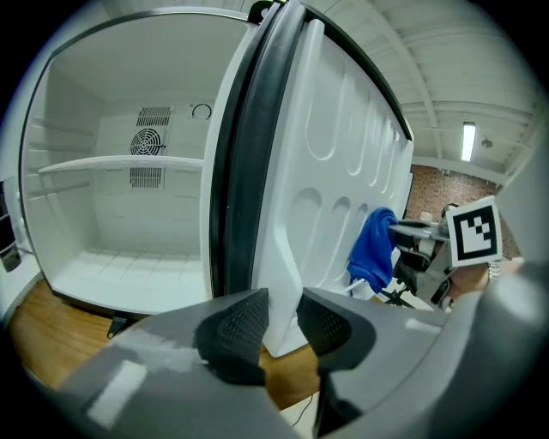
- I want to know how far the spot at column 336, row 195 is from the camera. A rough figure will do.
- About 0.14 m
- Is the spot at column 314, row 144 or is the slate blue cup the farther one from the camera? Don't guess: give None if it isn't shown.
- None
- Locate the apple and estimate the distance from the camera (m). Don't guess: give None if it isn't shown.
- None
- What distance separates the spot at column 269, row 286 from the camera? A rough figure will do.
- About 0.11 m
